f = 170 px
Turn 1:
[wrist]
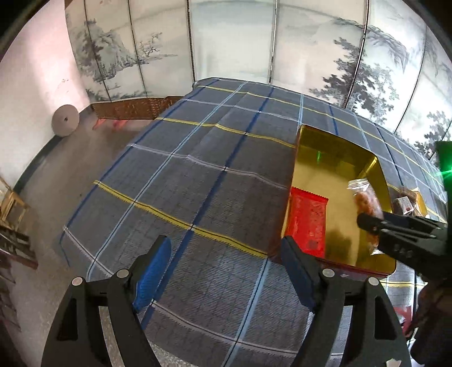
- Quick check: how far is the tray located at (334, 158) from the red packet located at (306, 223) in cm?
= 17.9
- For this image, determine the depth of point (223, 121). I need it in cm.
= 36.0
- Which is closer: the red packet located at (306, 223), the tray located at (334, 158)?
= red packet
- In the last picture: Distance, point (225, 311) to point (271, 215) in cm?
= 13.4
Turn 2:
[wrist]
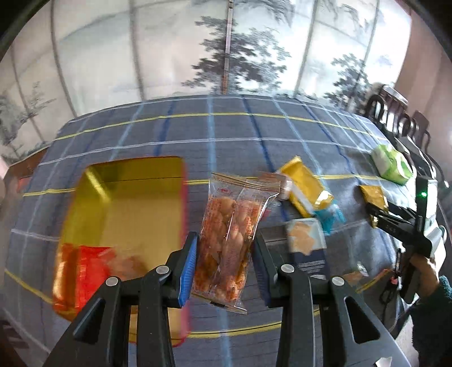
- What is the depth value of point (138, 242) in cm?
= 20.5
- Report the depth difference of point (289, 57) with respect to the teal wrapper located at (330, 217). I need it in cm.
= 51.5
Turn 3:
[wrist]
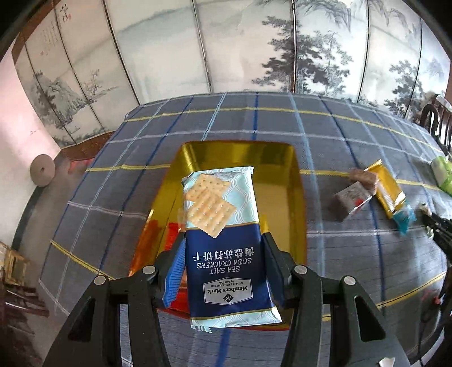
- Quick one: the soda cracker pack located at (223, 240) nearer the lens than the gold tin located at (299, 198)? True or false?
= true
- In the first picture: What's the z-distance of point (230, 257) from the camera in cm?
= 19.1
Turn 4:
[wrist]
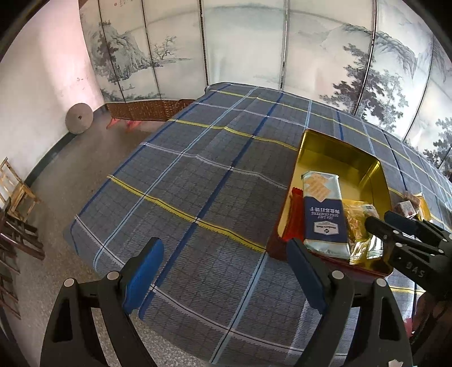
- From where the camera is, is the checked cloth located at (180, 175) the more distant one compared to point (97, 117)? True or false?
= false
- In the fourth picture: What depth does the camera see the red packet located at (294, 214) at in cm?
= 18.4
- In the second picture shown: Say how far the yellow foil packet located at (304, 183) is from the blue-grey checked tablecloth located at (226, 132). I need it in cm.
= 19.3
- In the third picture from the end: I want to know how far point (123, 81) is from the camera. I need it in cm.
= 70.9
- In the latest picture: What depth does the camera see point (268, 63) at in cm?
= 80.2
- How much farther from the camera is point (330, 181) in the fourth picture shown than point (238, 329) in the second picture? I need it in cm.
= 5.2
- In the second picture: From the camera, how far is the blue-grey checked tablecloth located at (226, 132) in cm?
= 35.4
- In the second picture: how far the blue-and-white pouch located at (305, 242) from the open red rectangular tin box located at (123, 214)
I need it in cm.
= 25.8
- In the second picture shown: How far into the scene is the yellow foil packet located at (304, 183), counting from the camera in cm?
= 25.7
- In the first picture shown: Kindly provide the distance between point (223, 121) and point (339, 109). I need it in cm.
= 42.5
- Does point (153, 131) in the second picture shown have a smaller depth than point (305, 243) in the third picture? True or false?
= false
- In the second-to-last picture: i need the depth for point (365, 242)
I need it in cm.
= 17.4
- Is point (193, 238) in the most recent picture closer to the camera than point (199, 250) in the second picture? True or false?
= false
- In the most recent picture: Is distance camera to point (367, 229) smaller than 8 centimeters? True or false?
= false
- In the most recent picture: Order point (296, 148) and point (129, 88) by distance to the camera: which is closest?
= point (296, 148)
